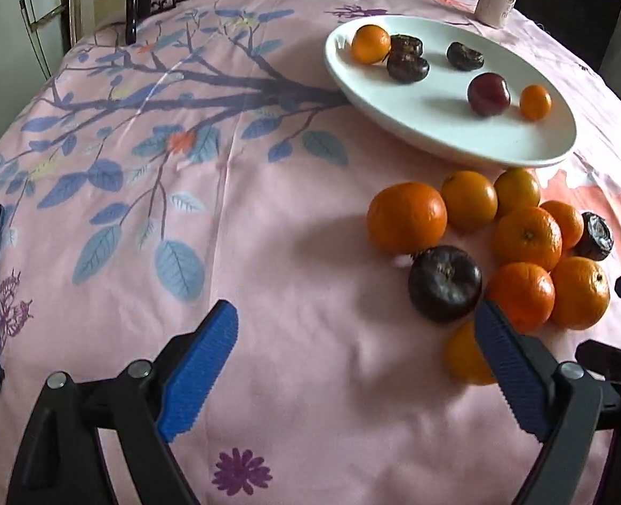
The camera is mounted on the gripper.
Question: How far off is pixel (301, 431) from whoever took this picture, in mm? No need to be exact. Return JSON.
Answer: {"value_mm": 136}

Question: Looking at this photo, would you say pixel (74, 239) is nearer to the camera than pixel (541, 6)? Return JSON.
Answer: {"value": true}

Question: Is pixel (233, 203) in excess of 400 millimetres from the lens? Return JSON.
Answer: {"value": false}

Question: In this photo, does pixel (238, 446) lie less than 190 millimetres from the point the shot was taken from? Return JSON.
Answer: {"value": true}

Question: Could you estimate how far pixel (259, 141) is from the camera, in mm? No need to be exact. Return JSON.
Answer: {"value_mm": 227}

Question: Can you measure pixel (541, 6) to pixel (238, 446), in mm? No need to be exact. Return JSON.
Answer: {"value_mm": 2484}

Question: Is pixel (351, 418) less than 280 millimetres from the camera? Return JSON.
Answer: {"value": true}

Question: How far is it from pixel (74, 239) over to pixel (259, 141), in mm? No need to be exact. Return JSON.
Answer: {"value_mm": 154}

